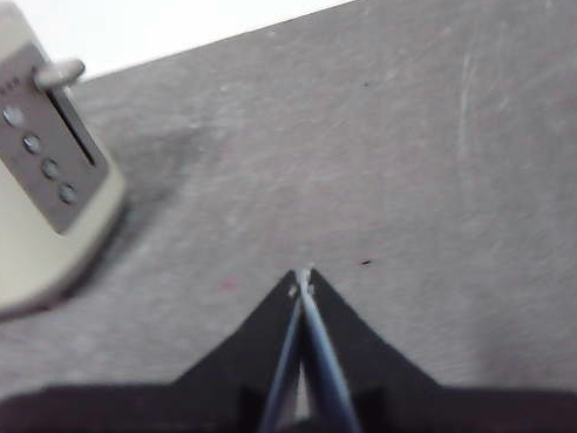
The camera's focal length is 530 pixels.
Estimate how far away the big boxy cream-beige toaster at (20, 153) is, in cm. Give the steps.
True size: about 19.9 cm
Edges: (20, 13), (21, 309)
Size in pixels = sqrt((21 - 20)^2 + (309 - 13)^2) = 296 px
Depth = focal length * true size / size in pixels = 530 * 19.9 / 296 = 35.6 cm
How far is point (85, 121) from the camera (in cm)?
39.5
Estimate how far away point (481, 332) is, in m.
0.247
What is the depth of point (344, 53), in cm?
58.7
